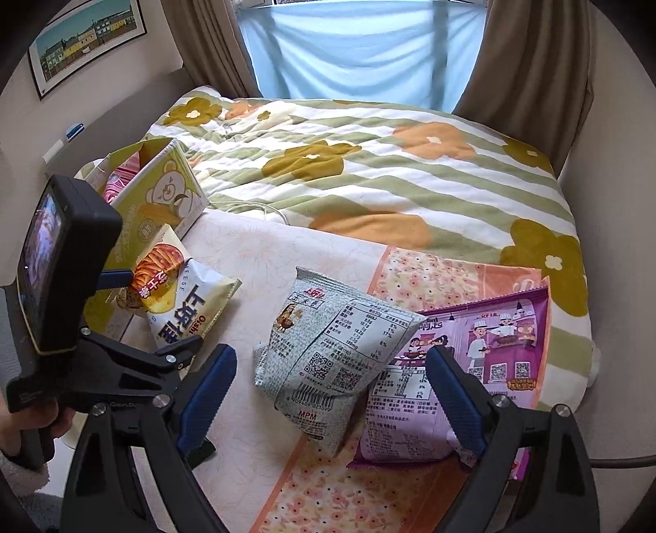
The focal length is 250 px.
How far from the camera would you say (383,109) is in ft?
2.677

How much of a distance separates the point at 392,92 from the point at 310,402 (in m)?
1.422

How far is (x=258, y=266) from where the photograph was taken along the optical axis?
0.271 meters

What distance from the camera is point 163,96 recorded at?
0.943 meters

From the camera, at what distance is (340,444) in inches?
6.62

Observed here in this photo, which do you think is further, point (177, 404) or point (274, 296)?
point (274, 296)

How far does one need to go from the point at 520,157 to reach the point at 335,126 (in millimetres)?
704

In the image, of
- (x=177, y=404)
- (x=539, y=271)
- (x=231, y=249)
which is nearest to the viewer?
(x=177, y=404)

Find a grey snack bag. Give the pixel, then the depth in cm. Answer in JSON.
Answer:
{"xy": [328, 353], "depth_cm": 14.1}

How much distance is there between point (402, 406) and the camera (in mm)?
131

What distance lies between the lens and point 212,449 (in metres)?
0.166

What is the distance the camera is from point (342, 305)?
0.536ft

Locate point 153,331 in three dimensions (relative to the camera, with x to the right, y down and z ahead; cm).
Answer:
(-16.5, 4.8, 19.2)

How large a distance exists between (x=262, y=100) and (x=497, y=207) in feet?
4.169

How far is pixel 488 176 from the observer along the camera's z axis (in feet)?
1.910

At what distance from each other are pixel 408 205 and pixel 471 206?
6.45 inches

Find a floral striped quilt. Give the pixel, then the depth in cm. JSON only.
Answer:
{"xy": [369, 156], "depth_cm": 67.2}

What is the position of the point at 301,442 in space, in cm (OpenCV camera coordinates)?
(-2.2, 13.0, 17.2)

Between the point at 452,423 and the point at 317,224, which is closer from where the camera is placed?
the point at 452,423

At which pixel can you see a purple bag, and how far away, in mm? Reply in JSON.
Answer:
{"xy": [484, 349], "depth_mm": 129}
